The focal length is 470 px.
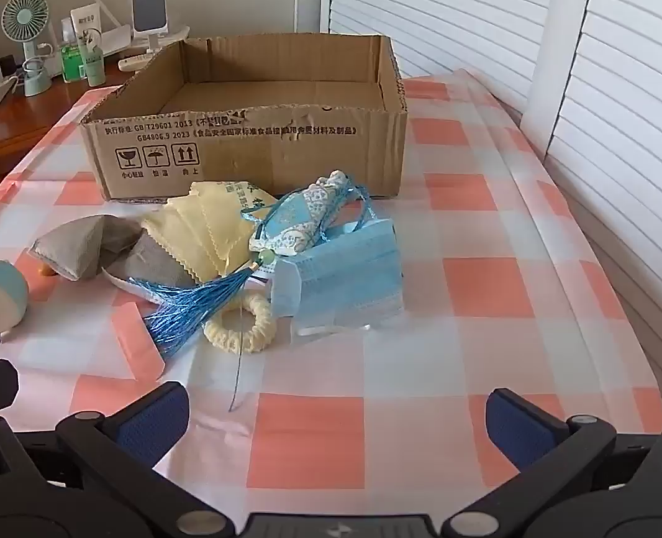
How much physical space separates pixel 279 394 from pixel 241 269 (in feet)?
0.261

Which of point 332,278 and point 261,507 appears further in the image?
point 332,278

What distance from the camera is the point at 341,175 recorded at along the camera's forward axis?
29.9 centimetres

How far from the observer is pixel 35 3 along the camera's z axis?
626 millimetres

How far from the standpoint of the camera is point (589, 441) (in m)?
0.080

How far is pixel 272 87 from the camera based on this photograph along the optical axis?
504 millimetres

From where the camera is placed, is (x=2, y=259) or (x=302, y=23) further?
(x=302, y=23)

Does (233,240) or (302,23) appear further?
(302,23)

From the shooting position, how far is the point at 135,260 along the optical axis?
0.287 m

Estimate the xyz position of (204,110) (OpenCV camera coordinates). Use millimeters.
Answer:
(-135, -169, 461)

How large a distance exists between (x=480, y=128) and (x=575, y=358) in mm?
299

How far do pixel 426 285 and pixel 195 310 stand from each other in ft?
0.476

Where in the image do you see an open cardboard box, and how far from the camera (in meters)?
[256, 148], 0.326 meters

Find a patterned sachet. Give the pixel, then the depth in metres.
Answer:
(299, 217), 0.276 metres

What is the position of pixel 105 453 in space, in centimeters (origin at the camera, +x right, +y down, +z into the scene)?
(-4.4, 3.5, 7.7)

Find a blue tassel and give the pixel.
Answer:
[187,304]

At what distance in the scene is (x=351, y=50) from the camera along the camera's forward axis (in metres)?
0.497

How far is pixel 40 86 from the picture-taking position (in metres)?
0.711

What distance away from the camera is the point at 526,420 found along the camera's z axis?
108 mm

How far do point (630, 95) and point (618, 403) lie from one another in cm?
29.0

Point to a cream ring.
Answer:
[240,328]
